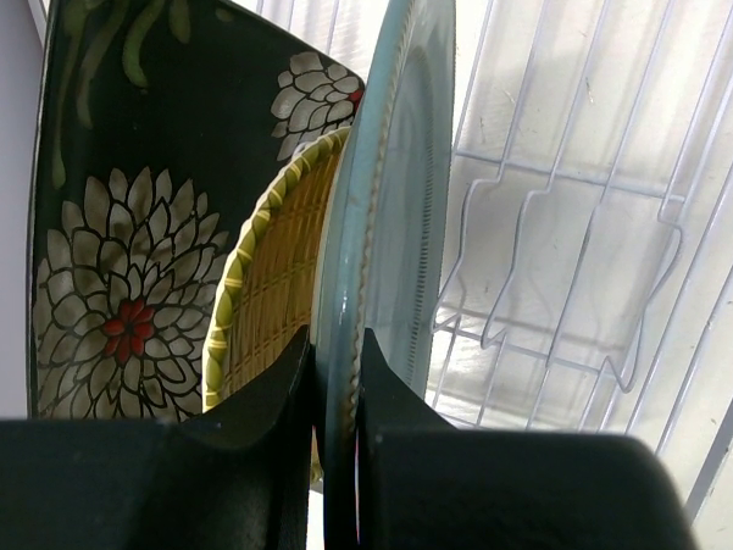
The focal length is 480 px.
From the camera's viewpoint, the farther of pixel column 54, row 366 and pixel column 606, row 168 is pixel column 606, row 168.
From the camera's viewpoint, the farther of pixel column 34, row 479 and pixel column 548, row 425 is pixel column 548, row 425.
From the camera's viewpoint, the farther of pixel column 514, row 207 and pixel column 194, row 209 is pixel column 514, row 207.
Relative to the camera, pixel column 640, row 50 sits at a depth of 272 mm.
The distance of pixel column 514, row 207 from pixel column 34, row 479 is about 305 mm.
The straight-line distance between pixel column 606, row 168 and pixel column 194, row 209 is 238 mm.
